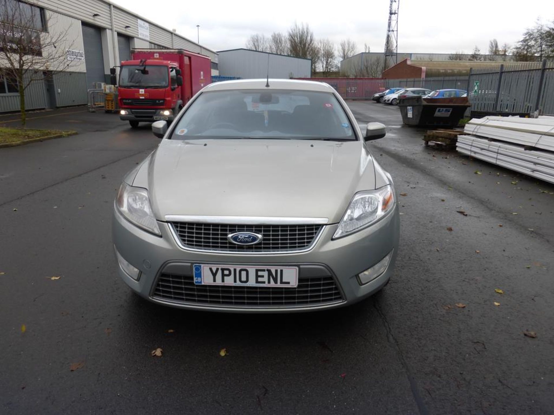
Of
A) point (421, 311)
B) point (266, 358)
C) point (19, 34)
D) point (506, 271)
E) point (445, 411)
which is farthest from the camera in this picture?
point (19, 34)

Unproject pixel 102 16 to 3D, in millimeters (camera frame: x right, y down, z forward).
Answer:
(-12149, -13337, 30500)

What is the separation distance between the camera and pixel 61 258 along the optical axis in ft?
13.6

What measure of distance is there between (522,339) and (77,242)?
13.5 ft

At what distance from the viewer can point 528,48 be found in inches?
2050

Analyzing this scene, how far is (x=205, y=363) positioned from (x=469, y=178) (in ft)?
23.8

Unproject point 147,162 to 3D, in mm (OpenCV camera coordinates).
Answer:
(-1010, -349, 3404)

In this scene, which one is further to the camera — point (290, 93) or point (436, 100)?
point (436, 100)

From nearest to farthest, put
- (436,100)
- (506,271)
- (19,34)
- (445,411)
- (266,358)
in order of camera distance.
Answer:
(445,411) < (266,358) < (506,271) < (19,34) < (436,100)

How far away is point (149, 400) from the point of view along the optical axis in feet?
7.49

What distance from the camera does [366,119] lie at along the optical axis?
23062 mm

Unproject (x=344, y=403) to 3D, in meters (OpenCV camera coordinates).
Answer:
(0.35, 1.02, 2.27)

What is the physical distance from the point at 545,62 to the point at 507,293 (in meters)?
13.0

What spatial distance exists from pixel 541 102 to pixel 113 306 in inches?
578

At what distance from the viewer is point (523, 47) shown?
53.0 m

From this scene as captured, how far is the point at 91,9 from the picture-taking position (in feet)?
95.0

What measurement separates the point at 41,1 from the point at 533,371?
28.7 m

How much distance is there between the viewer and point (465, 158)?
11.0 meters

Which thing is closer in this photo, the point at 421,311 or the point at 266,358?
the point at 266,358

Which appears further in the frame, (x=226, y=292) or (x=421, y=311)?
(x=421, y=311)

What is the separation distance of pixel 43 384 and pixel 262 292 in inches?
50.9

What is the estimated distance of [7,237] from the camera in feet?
15.6

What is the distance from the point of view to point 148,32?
127 ft
